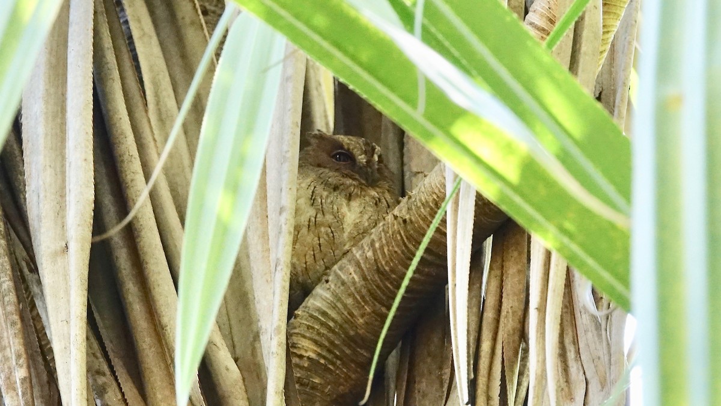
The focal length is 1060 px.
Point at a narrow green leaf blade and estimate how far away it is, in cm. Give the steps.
Pixel: (224, 183)
Endpoints: (178, 403), (259, 21)
Apparent size = √((259 - 178)² + (403 - 21)²) = 390 px
Actual size ≈ 25.6 cm
Depth = focal length × actual size / apparent size = 1060 × 25.6 / 390 = 69.6 cm
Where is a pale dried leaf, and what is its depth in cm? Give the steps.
Pixel: (282, 205)
Endpoints: (274, 402), (288, 43)
Apparent size = √((288 - 274)² + (402 - 43)²) = 359 px
Actual size ≈ 34.0 cm
Depth = focal length × actual size / apparent size = 1060 × 34.0 / 359 = 100.4 cm
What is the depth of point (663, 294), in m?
0.577
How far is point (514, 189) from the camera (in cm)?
65.9
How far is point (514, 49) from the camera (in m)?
0.668
